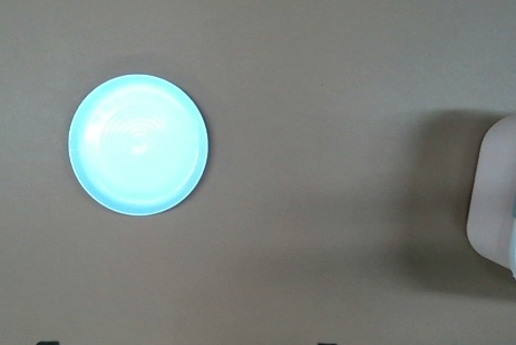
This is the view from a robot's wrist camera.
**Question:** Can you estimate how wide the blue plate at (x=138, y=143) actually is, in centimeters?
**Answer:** 18.6

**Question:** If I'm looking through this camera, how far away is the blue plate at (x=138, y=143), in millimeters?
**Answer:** 586

